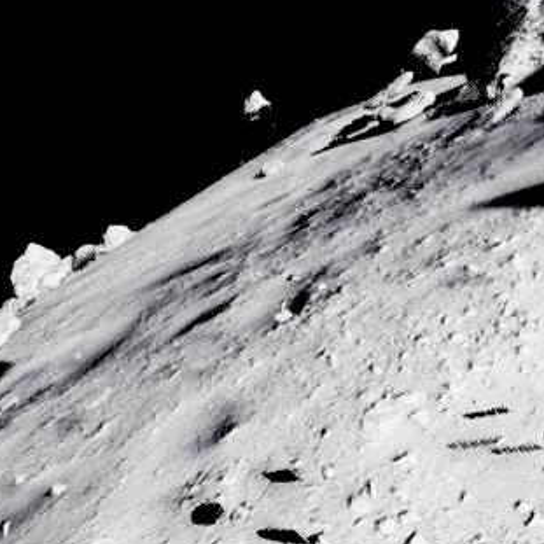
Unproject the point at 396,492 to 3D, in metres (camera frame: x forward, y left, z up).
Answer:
(1.91, -0.44, -0.78)

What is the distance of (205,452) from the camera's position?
2.47 m

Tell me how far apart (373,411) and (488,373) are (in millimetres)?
500

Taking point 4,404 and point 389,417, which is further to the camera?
point 4,404

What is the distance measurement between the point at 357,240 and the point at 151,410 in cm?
235

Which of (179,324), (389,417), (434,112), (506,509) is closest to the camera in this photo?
(506,509)

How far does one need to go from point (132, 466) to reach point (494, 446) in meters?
1.68

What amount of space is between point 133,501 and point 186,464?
0.27 meters

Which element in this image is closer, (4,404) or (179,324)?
(4,404)

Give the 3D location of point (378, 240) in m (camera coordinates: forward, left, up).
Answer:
(4.49, -0.84, 0.23)

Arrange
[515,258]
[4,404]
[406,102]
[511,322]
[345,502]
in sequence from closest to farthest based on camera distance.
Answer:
[345,502] < [511,322] < [515,258] < [4,404] < [406,102]

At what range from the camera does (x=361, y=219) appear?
17.8ft

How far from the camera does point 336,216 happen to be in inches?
237

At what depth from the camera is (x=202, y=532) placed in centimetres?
202

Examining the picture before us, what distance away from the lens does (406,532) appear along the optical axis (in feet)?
5.67

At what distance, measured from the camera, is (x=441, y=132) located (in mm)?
7609

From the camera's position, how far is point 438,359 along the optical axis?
8.12 ft

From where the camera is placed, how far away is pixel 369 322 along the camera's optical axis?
3052mm

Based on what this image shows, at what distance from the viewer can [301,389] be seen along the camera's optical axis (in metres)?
2.65

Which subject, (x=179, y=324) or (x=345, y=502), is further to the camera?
(x=179, y=324)

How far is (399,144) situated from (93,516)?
7021 mm

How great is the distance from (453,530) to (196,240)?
656 cm

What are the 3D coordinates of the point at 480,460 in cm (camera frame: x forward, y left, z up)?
(192, -73, -67)
